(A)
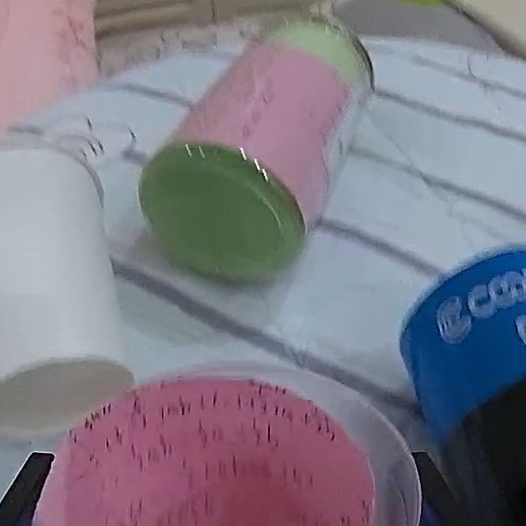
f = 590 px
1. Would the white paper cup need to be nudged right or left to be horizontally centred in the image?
right
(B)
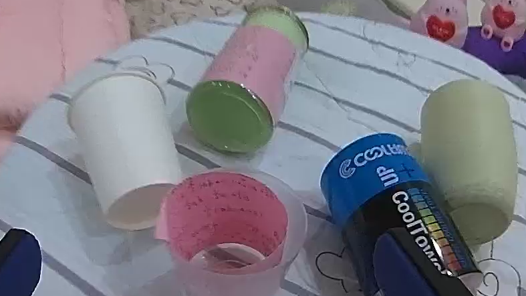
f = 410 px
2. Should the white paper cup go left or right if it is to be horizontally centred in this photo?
right
